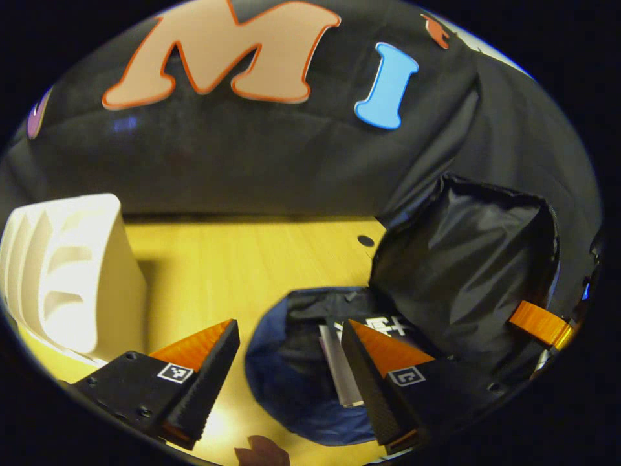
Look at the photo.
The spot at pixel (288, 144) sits 14 in from the camera.
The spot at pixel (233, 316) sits 13 in from the camera.
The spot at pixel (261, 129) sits 13 in from the camera.
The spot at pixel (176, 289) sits 13 in from the camera.
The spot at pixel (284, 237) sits 21 in from the camera.
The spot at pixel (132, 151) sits 9 in from the camera.
